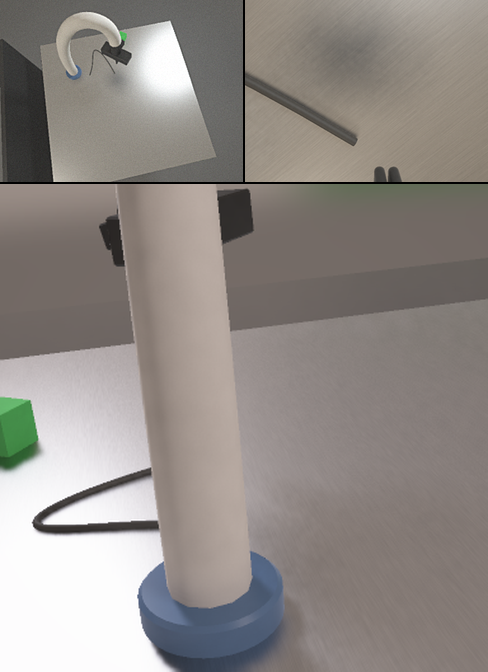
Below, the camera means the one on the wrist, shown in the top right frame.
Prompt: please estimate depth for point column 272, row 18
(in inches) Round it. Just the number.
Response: 7

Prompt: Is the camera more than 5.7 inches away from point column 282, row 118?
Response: Yes.

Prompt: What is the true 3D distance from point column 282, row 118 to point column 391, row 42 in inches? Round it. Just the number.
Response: 3

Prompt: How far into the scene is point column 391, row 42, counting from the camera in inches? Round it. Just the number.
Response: 7

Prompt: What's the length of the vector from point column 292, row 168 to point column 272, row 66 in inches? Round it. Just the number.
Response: 3

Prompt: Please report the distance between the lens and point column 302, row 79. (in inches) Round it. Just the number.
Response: 7

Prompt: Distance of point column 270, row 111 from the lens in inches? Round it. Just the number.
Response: 8

